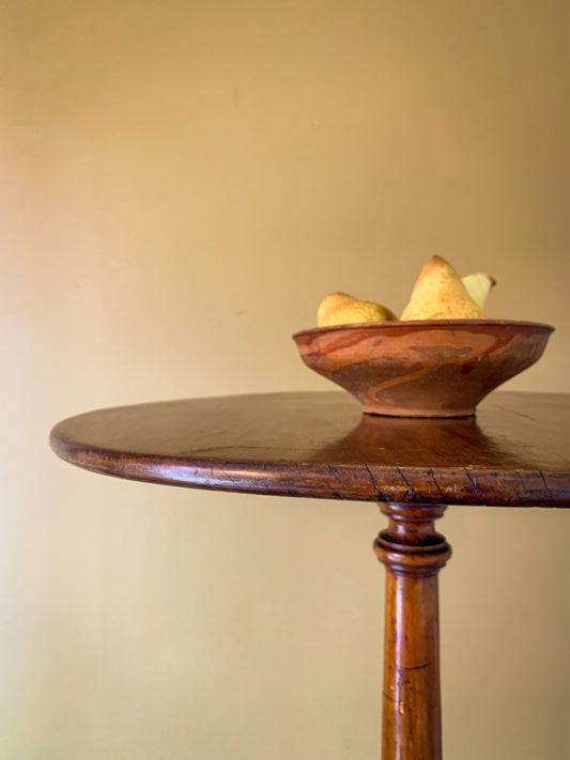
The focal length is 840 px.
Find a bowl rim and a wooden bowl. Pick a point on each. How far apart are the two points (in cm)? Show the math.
Bowl rim: pixel (425, 324), depth ≈ 74.7 cm
Wooden bowl: pixel (424, 362), depth ≈ 76.3 cm
Difference in the image plane ≈ 3.4 cm
Depth difference = 76.3 − 74.7 = 1.6 cm
Straight-line distance = √(difference in the image plane² + depth difference²) = √(3.4² + 1.6²) = 3.8 cm
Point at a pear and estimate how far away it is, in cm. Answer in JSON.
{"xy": [441, 295], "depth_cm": 80.7}
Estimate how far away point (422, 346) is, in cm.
75.6
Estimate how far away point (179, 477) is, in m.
0.620
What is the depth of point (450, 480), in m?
0.574
